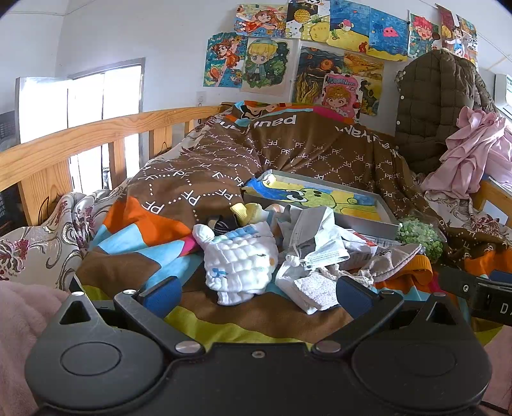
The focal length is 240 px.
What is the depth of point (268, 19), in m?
1.06
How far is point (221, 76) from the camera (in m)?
1.28
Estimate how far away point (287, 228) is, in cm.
38.5
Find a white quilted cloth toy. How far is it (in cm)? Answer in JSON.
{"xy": [240, 259], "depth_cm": 31.0}
